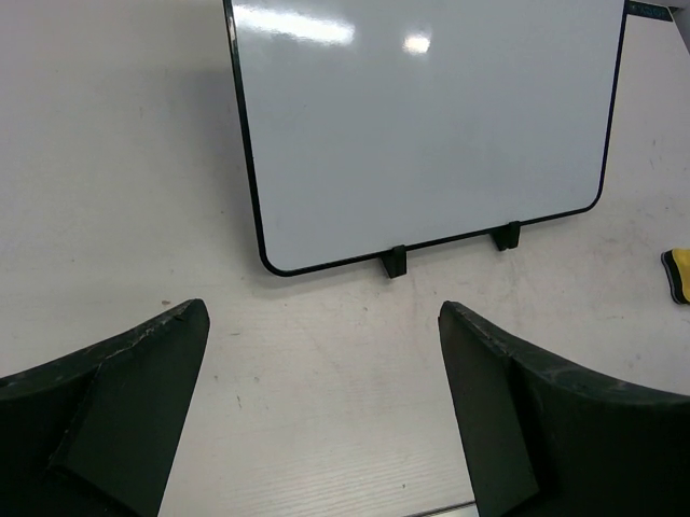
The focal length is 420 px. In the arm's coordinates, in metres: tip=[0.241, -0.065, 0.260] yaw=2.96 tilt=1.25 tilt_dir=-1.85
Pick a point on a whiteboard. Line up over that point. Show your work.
Whiteboard: at (413, 124)
Spot straight below the gripper: (251, 374)
Error right in the image ≈ 0.118 m
Error up in the image ≈ 0.215 m
Image right, in the arm's axes = (cos(yaw), sin(yaw)) = (cos(2.96), sin(2.96)) = (-0.984, 0.181)
Image up, in the arm's axes = (-sin(yaw), cos(yaw)) = (-0.181, -0.984)
Move = error right · image right + error up · image up = 0.118 · (-0.984, 0.181) + 0.215 · (-0.181, -0.984) = (-0.155, -0.190) m
New position = tip + move = (0.241, -0.065) + (-0.155, -0.190) = (0.086, -0.255) m
Length of the move = √((-0.155)² + (-0.190)²) = 0.245 m
Lined up before moving (within 0.02 m)? 0.245 ≥ 0.02, so no
